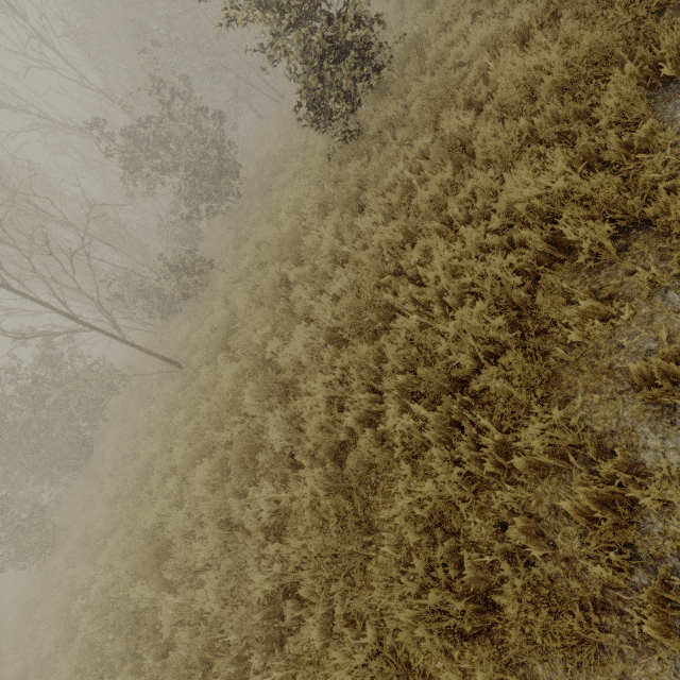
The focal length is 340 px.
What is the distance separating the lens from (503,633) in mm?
2422

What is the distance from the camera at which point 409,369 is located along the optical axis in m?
4.00

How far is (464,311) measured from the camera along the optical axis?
3.13 metres

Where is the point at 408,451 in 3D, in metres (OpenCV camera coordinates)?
(0.75, 1.22, 3.73)

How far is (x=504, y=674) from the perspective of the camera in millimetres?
2168

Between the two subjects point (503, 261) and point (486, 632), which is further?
point (503, 261)

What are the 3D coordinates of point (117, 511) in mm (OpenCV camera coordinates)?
(-5836, 4499, 8914)

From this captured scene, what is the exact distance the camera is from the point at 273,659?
11.9 feet

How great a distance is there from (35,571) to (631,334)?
66.9 feet

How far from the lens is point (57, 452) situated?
560 inches

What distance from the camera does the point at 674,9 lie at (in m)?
3.53

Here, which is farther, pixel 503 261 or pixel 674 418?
pixel 503 261

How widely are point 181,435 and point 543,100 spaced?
9.44m

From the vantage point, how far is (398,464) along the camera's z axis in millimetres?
3490

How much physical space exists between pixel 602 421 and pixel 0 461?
61.9 ft

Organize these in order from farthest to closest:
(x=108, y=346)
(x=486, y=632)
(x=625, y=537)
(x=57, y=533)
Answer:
(x=108, y=346)
(x=57, y=533)
(x=486, y=632)
(x=625, y=537)

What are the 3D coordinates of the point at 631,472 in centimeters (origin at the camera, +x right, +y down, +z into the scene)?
(190, 86, 221)

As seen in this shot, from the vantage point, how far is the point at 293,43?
6609 millimetres

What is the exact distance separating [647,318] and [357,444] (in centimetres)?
286

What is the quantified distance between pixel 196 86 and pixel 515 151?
867 inches

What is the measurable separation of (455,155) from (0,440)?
17714 mm

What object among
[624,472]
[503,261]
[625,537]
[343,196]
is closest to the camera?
[625,537]

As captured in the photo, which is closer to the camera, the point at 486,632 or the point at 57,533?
the point at 486,632
